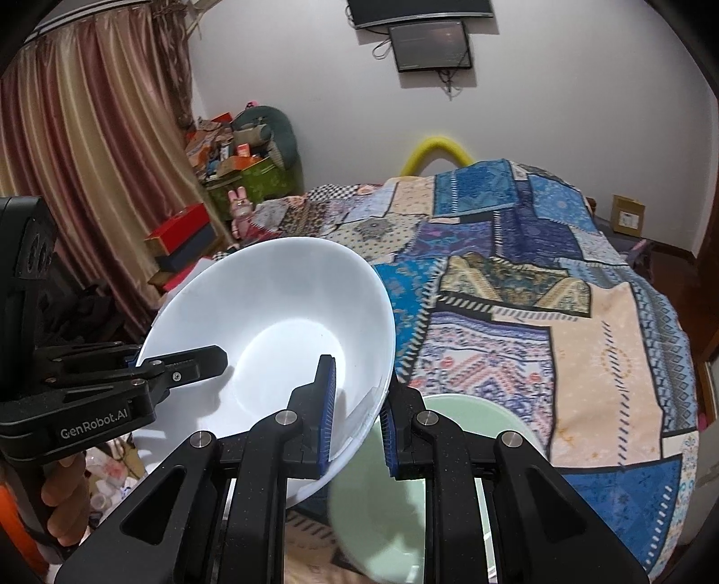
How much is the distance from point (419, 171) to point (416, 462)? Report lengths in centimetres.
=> I get 169.0 cm.
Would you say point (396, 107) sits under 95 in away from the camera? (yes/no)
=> yes
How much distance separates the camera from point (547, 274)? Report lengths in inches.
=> Approximately 13.7 in.
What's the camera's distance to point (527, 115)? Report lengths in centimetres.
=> Looks like 100.5 cm.
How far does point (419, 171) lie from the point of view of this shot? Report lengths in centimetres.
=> It's about 150.1 cm away.
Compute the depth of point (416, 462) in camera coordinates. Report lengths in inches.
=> It's roughly 2.5 in from the lens.
